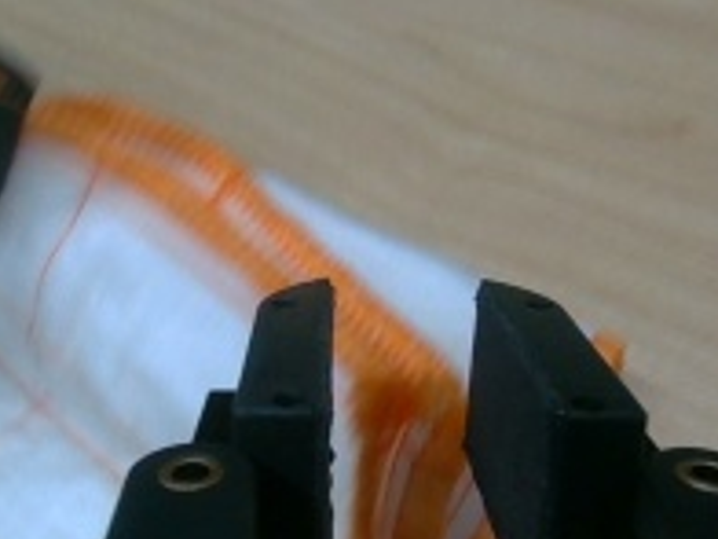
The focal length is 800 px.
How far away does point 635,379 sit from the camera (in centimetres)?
17.8

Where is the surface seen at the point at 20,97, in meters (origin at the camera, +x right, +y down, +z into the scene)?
(-0.064, -0.032, 0.149)

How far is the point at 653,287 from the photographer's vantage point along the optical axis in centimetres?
19.4

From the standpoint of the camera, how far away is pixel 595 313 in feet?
0.626

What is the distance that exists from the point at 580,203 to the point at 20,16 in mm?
233

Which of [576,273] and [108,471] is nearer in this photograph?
[108,471]

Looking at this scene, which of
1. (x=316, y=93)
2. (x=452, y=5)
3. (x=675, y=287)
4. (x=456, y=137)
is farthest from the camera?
(x=452, y=5)

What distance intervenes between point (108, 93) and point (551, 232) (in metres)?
0.158

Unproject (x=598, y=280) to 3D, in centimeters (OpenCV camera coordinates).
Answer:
(5.8, 0.3, 19.8)

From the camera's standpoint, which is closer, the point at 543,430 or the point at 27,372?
the point at 543,430

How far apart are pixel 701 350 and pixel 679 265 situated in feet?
0.082

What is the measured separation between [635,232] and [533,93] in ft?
0.206

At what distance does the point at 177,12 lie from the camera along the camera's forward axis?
11.90 inches

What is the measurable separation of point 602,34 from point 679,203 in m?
0.078

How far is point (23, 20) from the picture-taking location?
31.4 centimetres

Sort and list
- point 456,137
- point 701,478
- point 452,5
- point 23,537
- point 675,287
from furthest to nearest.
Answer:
point 452,5, point 456,137, point 675,287, point 23,537, point 701,478

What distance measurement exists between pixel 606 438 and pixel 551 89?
193 millimetres

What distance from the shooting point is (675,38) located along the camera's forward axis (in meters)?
0.257

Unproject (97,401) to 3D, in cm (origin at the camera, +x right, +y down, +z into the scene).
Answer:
(-5.5, 2.8, 16.5)

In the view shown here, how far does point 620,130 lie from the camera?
23.2 centimetres

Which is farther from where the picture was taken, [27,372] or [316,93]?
[316,93]

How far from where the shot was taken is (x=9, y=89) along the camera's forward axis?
0.147m

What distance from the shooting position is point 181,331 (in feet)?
0.468
